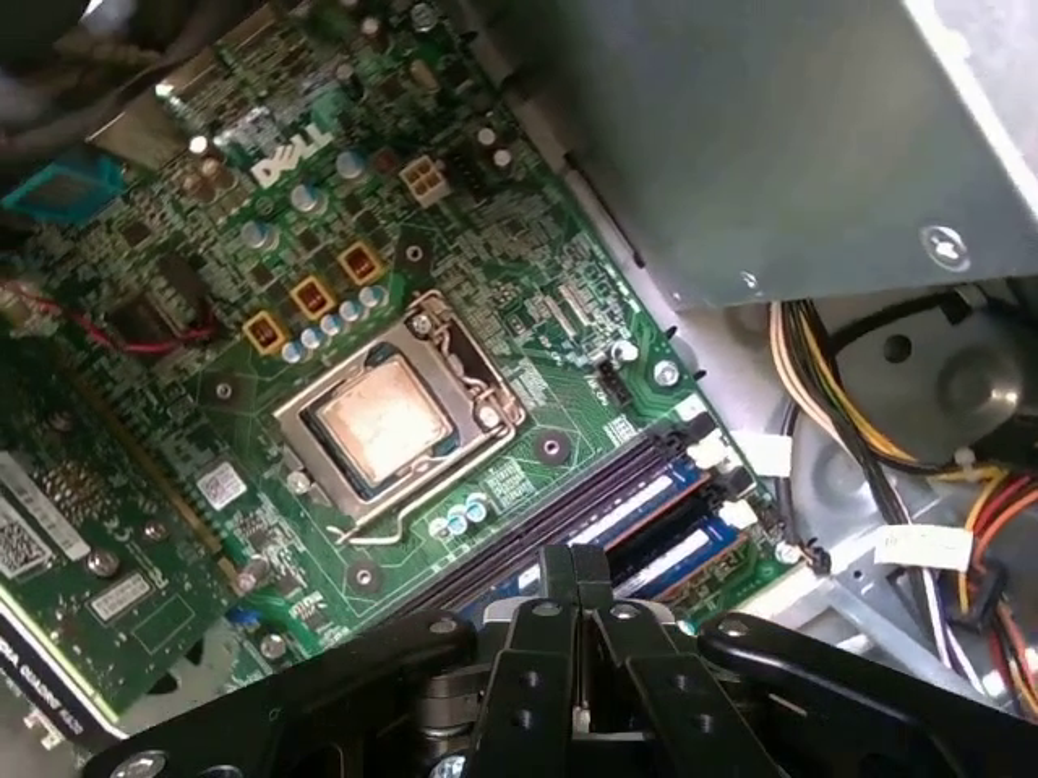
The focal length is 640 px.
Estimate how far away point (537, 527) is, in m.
0.204
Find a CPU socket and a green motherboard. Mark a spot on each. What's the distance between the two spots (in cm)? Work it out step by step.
CPU socket: at (416, 409), depth ≈ 20.1 cm
Green motherboard: at (347, 333), depth ≈ 20.0 cm
Offset across the image ≈ 3.2 cm
Depth offset = 20.1 - 20.0 = 0.1 cm
Distance = √(offset across the image² + depth offset²) = √(3.2² + 0.1²) = 3.2 cm
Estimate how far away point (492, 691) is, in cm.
8.6
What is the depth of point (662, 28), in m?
0.102
